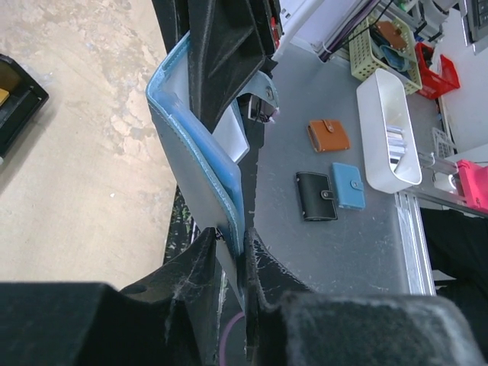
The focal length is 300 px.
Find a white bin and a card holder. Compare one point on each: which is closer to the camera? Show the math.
White bin: at (382, 101), depth ≈ 80.4 cm
Card holder: at (316, 192), depth ≈ 62.2 cm
Comparison: 62.2 < 80.4
Closer to the camera: card holder
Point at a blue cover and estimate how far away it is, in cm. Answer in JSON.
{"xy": [349, 187], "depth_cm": 67.3}
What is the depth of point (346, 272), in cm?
60.3
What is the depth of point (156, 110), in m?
0.139
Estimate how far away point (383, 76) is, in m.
0.801
